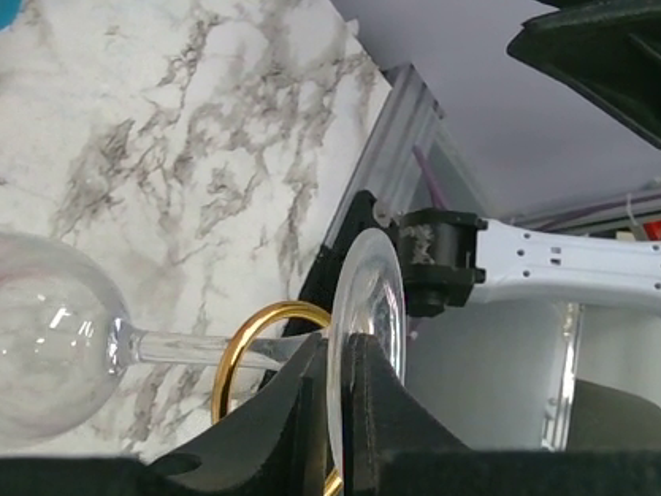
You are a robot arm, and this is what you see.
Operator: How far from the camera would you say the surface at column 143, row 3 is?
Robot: 0.497 meters
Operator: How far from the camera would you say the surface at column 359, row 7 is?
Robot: 0.727 meters
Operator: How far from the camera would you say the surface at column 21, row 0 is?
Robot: 0.422 meters
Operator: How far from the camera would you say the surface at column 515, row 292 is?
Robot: 0.509 meters
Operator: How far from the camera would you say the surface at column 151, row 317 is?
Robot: 0.456 meters
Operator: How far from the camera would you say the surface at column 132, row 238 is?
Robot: 0.457 meters
